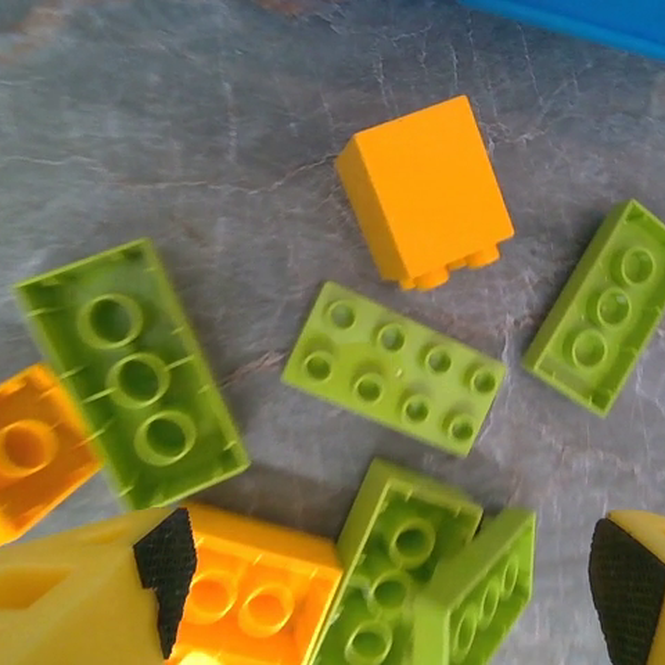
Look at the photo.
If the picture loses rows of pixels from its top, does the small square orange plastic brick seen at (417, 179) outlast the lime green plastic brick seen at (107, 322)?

no

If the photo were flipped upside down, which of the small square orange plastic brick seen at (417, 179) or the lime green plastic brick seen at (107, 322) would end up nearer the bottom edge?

the small square orange plastic brick

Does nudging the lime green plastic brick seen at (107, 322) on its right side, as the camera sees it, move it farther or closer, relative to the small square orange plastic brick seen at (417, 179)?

farther

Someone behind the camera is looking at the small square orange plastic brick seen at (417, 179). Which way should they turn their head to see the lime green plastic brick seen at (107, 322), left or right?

left

